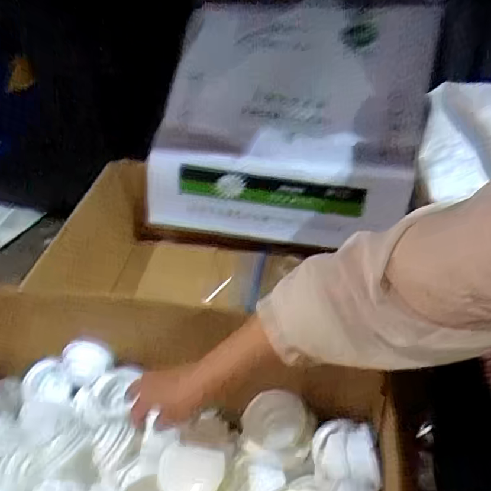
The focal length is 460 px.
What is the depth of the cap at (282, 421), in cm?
61.8
